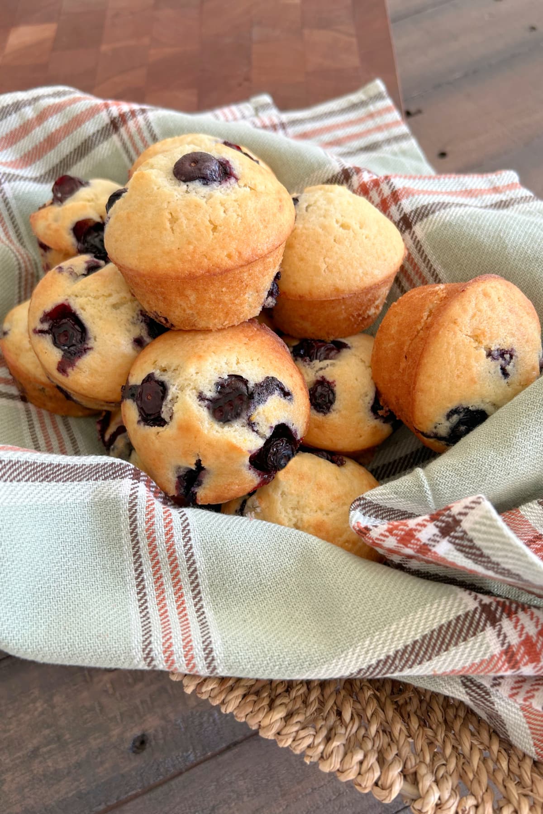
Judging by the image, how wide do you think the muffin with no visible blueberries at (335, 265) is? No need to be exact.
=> 2 inches
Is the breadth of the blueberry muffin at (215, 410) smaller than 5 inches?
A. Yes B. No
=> A. Yes
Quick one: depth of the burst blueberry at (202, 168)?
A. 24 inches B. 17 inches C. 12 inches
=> C. 12 inches
